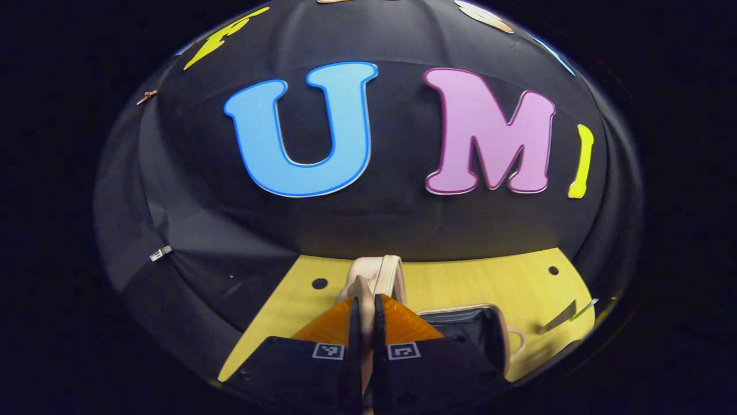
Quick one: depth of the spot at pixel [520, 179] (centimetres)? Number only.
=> 33.4
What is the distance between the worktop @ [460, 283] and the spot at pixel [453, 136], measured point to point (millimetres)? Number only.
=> 484
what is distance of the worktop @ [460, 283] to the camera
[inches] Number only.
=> 19.5
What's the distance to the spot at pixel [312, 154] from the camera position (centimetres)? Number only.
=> 33.9
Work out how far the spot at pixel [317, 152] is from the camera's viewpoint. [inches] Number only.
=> 13.3
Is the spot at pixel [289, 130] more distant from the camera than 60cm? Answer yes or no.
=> no
